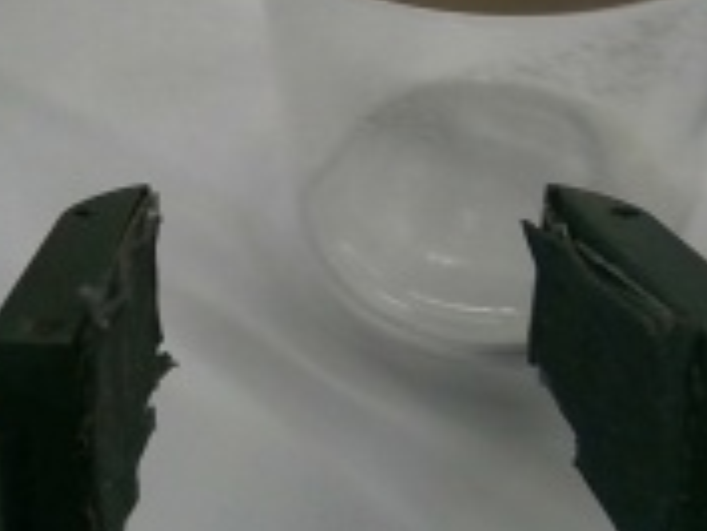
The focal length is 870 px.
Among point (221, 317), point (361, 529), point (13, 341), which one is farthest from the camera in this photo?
point (221, 317)

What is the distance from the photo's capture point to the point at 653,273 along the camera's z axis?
83 millimetres

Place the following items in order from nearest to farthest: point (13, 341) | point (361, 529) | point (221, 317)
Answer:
point (13, 341), point (361, 529), point (221, 317)

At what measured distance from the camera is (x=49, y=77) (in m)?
0.226

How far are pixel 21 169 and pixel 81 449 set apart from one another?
0.151 metres

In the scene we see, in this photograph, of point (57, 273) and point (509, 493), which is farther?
point (509, 493)

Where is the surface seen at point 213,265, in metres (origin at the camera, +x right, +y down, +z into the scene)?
(-0.030, 0.000, 0.183)

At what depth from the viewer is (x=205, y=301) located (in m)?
0.178

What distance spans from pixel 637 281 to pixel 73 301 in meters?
0.052

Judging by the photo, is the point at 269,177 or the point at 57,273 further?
the point at 269,177

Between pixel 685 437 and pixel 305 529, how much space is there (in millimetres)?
85

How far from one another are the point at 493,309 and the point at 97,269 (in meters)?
0.103

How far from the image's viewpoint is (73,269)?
7.8 centimetres

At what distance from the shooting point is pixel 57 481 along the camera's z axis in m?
0.070

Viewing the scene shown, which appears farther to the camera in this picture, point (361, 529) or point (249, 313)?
point (249, 313)

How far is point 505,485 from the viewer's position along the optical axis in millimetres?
151

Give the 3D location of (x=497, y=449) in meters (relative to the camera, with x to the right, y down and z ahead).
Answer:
(0.024, 0.031, 0.155)

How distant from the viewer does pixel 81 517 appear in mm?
71

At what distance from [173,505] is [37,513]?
0.083 meters

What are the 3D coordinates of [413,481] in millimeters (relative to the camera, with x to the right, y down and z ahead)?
(10, 37, 152)

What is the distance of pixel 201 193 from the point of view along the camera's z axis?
19.6cm

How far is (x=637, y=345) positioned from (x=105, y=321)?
1.88 inches

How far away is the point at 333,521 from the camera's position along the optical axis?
148mm
